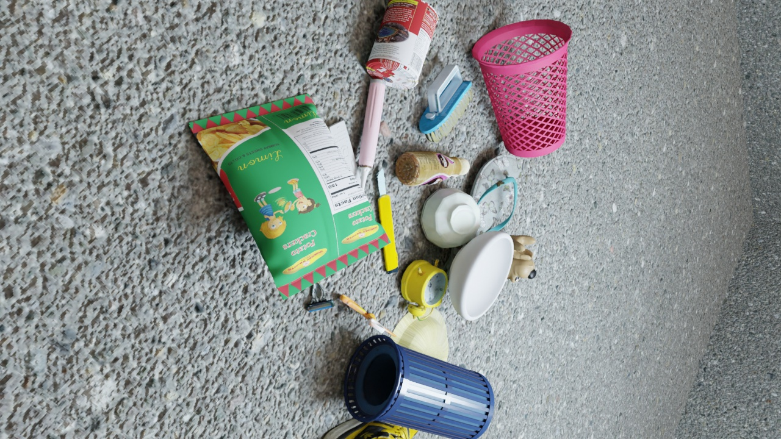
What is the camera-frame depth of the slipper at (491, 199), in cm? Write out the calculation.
Edge pixels: (499, 154), (493, 231)
Actual size across the line of sight: about 15.5 cm
Apparent size = sqrt((499 - 493)^2 + (231 - 154)^2) = 77 px
Focal length: about 560 px
Depth = focal length * actual size / apparent size = 560 * 15.5 / 77 = 112.7 cm
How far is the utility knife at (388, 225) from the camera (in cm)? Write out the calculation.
Edge pixels: (379, 166), (392, 272)
Actual size across the line of sight: about 18.6 cm
Apparent size = sqrt((392 - 379)^2 + (272 - 166)^2) = 107 px
Depth = focal length * actual size / apparent size = 560 * 18.6 / 107 = 97.3 cm
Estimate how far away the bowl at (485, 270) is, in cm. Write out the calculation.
Edge pixels: (506, 233), (464, 318)
Actual size across the line of sight: about 17.8 cm
Apparent size = sqrt((506 - 464)^2 + (318 - 233)^2) = 95 px
Depth = focal length * actual size / apparent size = 560 * 17.8 / 95 = 104.9 cm
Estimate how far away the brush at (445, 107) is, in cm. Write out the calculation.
Edge pixels: (460, 73), (420, 131)
Actual size across the line of sight: about 12.7 cm
Apparent size = sqrt((460 - 420)^2 + (131 - 73)^2) = 70 px
Depth = focal length * actual size / apparent size = 560 * 12.7 / 70 = 101.6 cm
